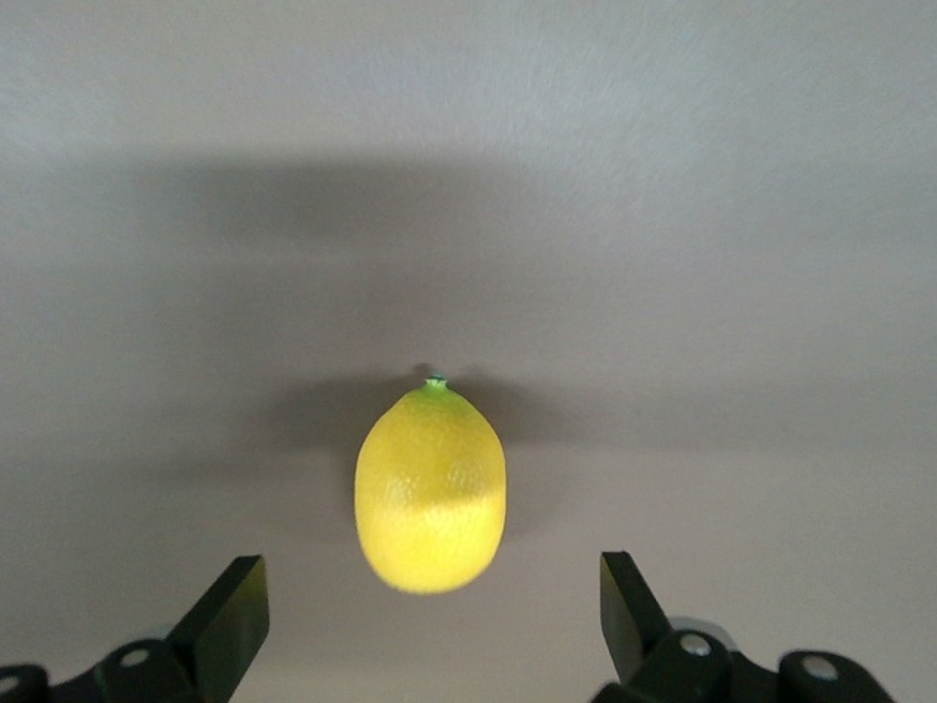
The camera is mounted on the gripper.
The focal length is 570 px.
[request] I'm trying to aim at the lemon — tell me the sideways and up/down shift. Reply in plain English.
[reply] Move the gripper 3mm to the left and 9mm up.
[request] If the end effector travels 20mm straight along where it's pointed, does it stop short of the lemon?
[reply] yep
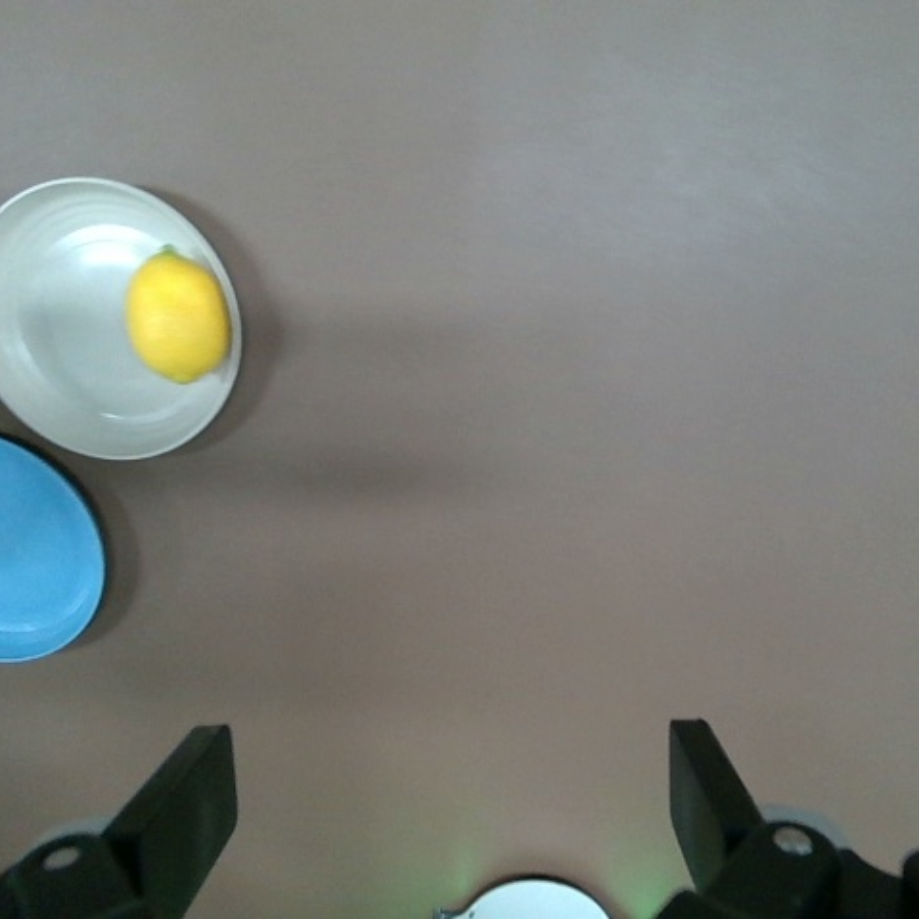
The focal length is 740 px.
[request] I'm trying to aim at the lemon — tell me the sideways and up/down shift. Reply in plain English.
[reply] Move the gripper 198mm to the left and 127mm up.
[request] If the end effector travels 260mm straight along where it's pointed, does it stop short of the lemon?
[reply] yep
